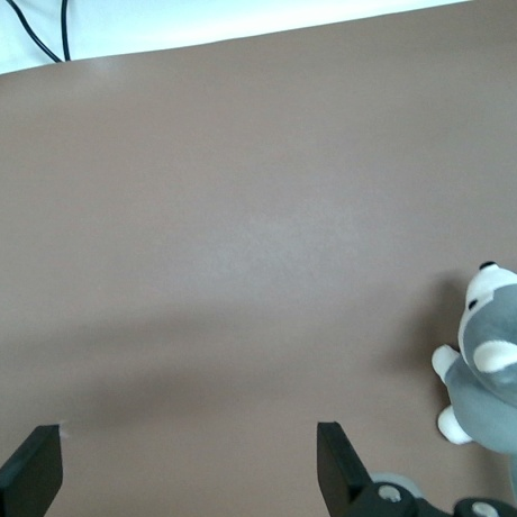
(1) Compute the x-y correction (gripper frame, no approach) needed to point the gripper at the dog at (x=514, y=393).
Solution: Right by 272 millimetres; down by 72 millimetres
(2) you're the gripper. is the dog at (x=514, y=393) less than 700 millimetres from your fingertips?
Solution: Yes
